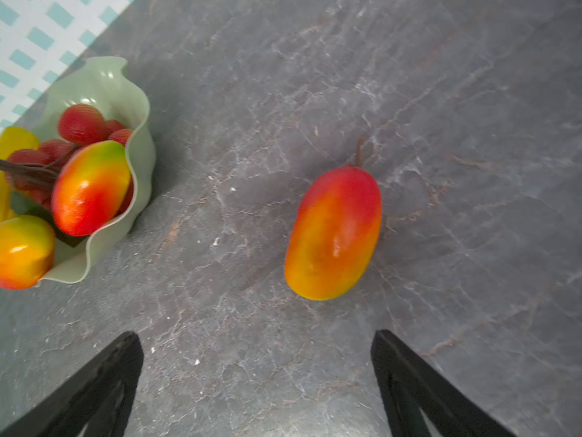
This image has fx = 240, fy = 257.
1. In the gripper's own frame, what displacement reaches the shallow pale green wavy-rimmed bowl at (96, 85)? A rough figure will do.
7 in to the left, then 3 in up, then 10 in forward.
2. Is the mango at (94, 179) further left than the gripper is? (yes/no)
Yes.
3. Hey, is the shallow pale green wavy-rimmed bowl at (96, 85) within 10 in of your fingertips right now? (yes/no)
No.
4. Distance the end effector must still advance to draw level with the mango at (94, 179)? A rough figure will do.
Around 5 in.
